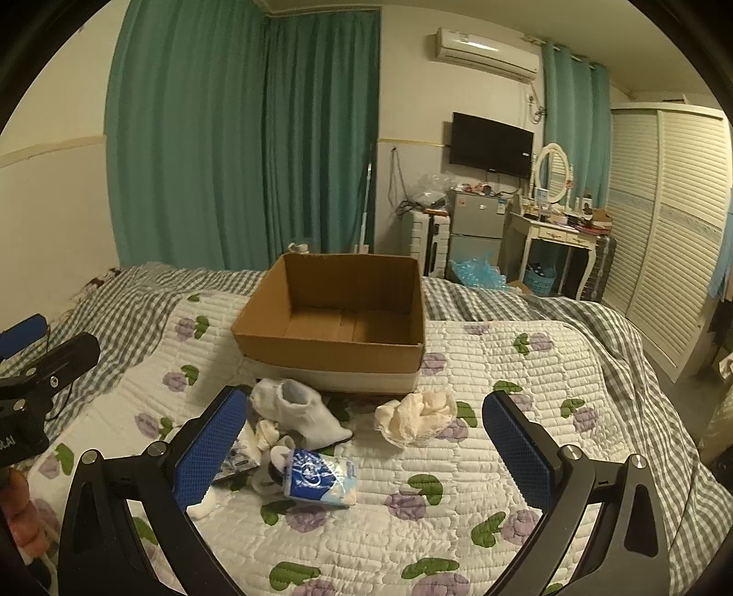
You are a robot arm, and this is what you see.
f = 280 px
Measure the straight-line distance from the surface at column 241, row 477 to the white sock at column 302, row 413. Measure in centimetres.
Around 12.5 centimetres.
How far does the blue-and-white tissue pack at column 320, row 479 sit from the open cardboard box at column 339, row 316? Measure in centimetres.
The distance is about 28.7 centimetres.
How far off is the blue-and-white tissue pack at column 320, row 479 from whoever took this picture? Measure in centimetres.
About 23.3 centimetres.
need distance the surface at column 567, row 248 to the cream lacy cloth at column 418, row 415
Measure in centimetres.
They're about 255.7 centimetres apart.
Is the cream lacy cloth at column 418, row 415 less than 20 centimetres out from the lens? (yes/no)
no
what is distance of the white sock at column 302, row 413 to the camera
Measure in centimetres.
I'd estimate 29.0 centimetres.
